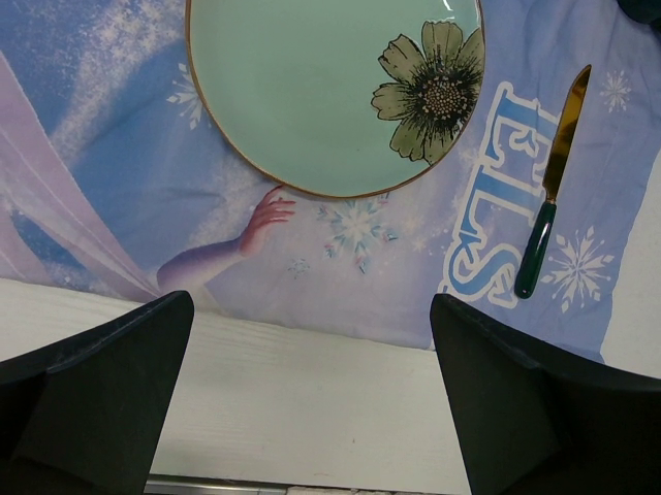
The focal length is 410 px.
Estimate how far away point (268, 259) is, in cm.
27.9
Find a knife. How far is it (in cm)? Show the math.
Position in the image: (533, 257)
Endpoints: (522, 298), (583, 68)
Apparent size = √((583 − 522)² + (298 − 68)²) = 238 px
Actual size ≈ 19.2 cm
Depth = focal length × actual size / apparent size = 410 × 19.2 / 238 = 33.1 cm
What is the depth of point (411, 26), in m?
0.277
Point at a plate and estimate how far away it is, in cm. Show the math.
Position in the image: (343, 97)
Endpoints: (201, 99), (476, 99)
Apparent size = 476 − 201 = 275 px
Actual size ≈ 18.6 cm
Depth = focal length × actual size / apparent size = 410 × 18.6 / 275 = 27.7 cm
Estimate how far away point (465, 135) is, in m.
0.302
